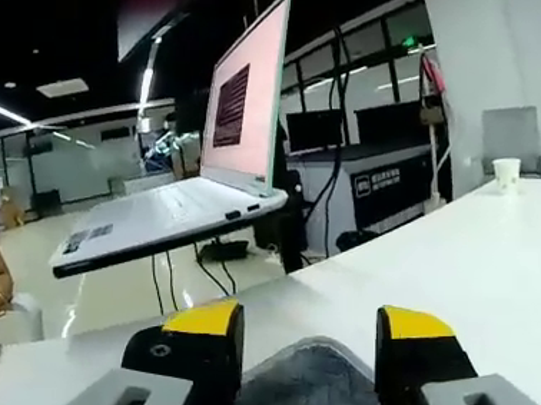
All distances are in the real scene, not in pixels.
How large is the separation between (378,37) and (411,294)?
152.36 inches

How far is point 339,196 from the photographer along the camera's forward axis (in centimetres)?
205.2

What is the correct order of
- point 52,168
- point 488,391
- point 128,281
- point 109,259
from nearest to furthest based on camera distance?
point 488,391, point 109,259, point 128,281, point 52,168

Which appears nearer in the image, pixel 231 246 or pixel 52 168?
pixel 231 246

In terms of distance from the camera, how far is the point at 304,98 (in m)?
4.646

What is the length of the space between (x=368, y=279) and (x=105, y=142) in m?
5.618

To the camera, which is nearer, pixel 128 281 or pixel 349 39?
pixel 128 281

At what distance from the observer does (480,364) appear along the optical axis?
0.174 m

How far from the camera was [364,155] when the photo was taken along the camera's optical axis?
2.109 meters

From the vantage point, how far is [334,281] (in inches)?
15.21

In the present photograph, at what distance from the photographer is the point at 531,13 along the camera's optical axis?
129.6 centimetres

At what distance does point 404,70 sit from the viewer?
121.46 inches

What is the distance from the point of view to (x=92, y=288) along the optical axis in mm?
2301

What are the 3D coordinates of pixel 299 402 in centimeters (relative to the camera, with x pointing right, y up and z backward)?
(1.7, -14.7, -18.5)

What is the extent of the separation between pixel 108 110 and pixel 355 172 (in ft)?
15.592

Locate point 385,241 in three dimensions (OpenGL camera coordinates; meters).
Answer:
(0.193, -0.069, -0.486)

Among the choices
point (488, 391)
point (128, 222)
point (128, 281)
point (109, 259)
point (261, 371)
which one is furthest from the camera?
point (128, 281)

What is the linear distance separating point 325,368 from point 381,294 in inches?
5.99

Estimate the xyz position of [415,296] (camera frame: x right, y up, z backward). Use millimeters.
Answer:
(160, -111, -303)

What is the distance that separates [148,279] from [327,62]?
3.793 meters

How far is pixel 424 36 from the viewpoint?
8.873ft

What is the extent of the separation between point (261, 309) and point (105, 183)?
217.68 inches

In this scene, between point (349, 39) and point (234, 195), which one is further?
point (349, 39)
